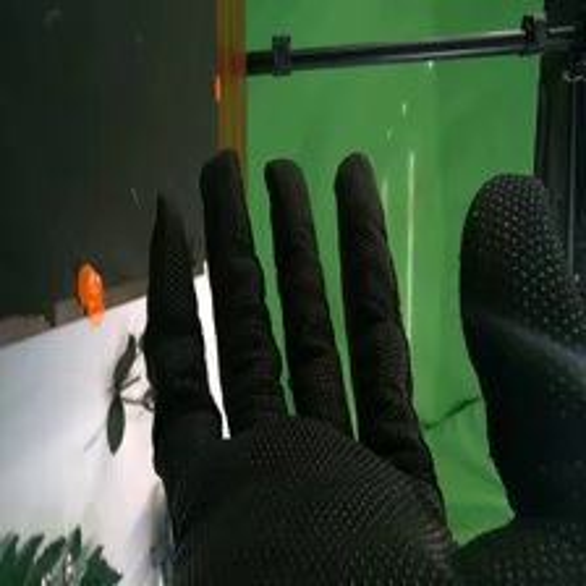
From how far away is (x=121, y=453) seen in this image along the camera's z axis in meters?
0.190

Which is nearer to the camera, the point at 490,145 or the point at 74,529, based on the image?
the point at 74,529

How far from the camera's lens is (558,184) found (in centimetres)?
126.2

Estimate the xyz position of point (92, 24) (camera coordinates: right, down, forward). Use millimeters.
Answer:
(-117, -86, 168)

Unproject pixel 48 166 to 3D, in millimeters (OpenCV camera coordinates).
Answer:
(-121, -34, 143)

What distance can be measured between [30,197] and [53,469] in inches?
2.92

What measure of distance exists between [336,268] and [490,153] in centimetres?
71.6

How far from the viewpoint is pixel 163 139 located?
0.240 metres

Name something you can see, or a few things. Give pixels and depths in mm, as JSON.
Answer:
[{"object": "dark leafy sprig", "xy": [121, 393], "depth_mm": 191}]

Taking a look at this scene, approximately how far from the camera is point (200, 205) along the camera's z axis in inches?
12.14

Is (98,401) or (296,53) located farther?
(296,53)

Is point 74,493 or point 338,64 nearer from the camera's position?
point 74,493

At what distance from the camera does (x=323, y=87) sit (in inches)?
50.81

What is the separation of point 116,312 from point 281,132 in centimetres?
120.3

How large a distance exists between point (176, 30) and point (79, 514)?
221 mm

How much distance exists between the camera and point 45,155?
141 mm

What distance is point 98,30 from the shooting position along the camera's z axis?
0.172 metres

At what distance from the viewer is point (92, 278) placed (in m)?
0.169
